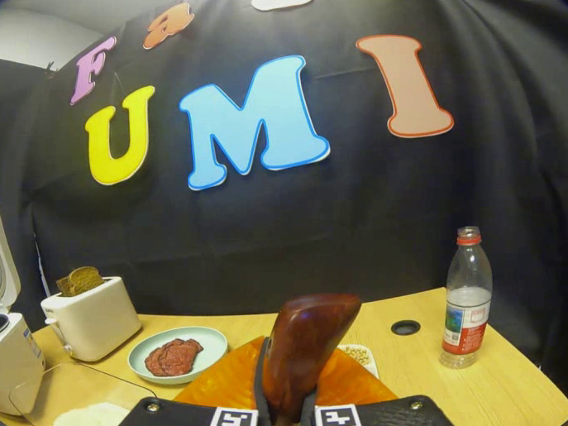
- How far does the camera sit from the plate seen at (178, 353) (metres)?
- 0.390 metres
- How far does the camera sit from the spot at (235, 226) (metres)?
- 0.587 metres
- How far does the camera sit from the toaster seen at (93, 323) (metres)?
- 0.394 metres
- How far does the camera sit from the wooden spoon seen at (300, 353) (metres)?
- 0.077 metres
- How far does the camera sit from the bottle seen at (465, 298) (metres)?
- 0.242 metres
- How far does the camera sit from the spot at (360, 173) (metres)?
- 0.513 metres
